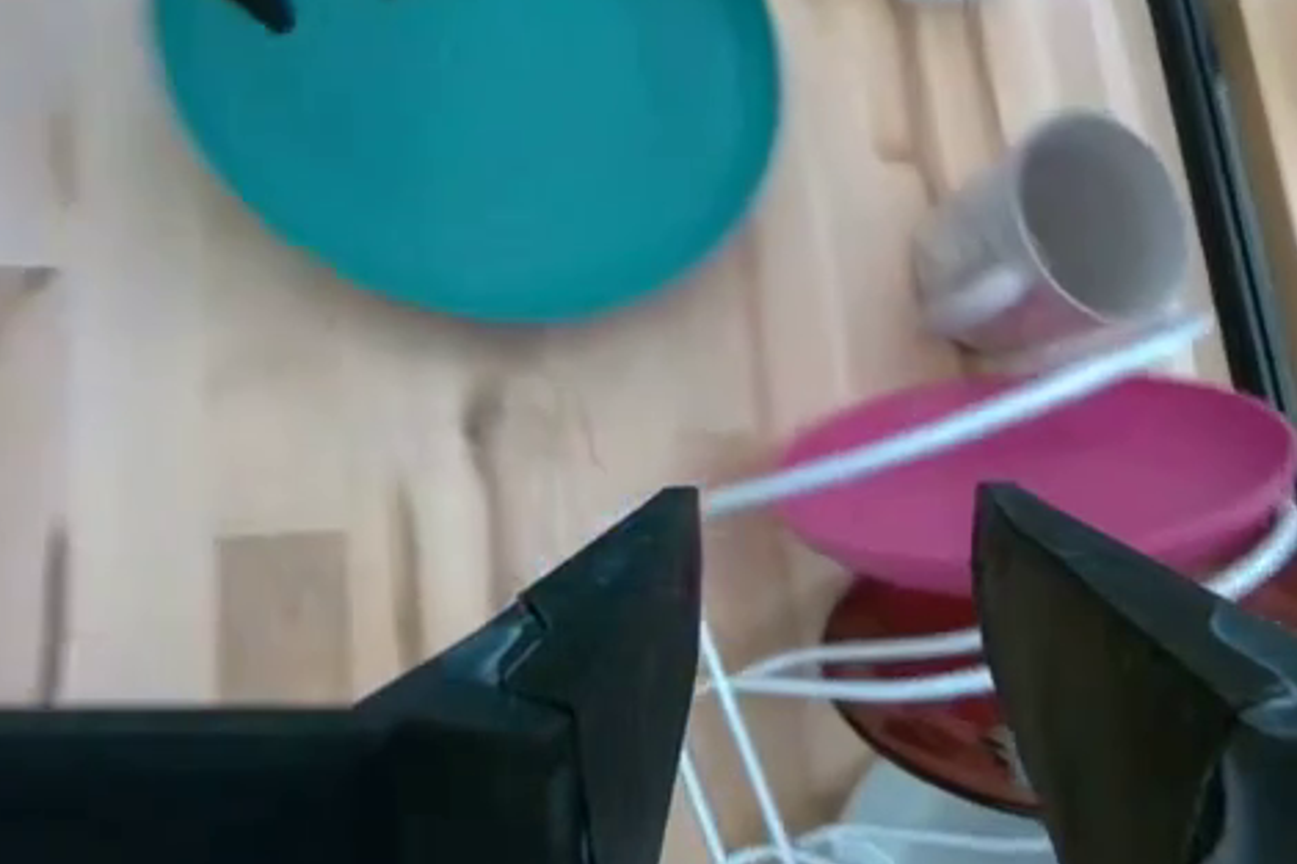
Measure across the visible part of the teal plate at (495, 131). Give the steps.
Actual size ≈ 24.9 cm
Edge pixels: (180, 107), (776, 107)
Size in the image = 776 − 180 = 596 px
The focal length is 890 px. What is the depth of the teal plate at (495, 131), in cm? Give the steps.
Depth = focal length × actual size / size in the image = 890 × 24.9 / 596 = 37.2 cm
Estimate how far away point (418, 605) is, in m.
0.342
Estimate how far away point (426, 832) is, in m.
0.039
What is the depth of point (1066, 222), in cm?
44.3
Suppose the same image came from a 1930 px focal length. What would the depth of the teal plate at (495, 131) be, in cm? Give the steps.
Depth = focal length × actual size / size in the image = 1930 × 24.9 / 596 = 80.6 cm
